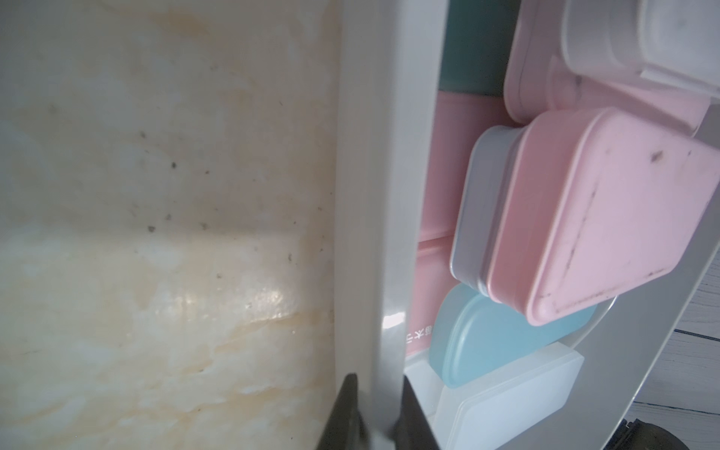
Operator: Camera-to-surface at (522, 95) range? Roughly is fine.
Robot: 0.10 m.
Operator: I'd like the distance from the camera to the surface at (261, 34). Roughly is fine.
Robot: 0.10 m.
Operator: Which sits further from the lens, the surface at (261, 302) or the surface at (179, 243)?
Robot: The surface at (261, 302).
